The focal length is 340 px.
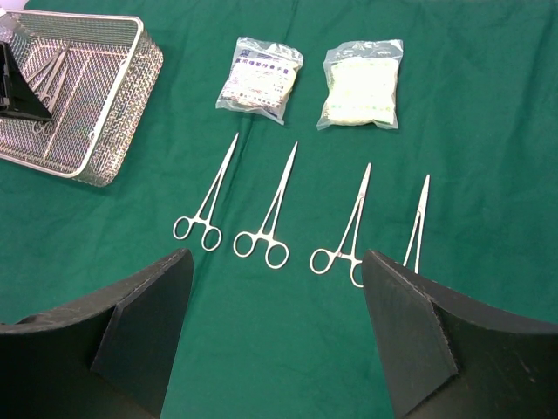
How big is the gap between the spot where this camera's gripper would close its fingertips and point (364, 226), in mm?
255

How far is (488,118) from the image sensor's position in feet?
1.213

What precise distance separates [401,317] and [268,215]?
1.069ft

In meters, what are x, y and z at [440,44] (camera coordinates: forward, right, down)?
(0.405, 0.195, -0.195)

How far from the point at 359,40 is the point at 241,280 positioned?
13.33 inches

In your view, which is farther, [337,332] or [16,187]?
[16,187]

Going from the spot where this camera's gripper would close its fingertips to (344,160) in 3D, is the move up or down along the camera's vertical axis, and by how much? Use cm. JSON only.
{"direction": "up", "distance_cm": 7.6}

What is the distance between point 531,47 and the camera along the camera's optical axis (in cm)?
37.4

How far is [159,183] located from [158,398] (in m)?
0.407

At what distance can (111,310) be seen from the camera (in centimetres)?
8.0

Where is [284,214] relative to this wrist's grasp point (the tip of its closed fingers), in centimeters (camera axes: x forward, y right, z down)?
(26.6, 1.2, -1.2)

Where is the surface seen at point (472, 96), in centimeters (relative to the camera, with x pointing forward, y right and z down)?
(38.0, 21.8, -12.5)

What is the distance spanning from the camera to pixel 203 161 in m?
0.470

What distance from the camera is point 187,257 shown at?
0.459 feet

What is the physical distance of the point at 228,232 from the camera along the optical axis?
0.432m

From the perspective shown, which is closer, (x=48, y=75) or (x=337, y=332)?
(x=337, y=332)

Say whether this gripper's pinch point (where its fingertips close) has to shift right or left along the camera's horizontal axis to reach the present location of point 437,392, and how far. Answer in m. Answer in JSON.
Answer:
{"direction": "right", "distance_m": 0.039}

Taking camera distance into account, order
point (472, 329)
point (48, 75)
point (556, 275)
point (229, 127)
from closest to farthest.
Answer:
point (472, 329) < point (556, 275) < point (229, 127) < point (48, 75)

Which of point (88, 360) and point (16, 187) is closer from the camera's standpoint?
point (88, 360)

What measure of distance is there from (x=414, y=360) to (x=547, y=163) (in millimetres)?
357

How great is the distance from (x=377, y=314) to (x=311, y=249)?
0.273 meters

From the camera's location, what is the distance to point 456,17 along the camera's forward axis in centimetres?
40.8

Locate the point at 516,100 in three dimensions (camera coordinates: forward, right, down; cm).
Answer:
(36.5, 25.7, -11.6)

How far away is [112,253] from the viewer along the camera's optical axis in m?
0.480

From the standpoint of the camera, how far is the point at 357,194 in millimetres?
394

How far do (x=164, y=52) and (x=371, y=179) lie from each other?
38.8 cm

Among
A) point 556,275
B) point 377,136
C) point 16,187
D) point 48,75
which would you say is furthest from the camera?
point 48,75
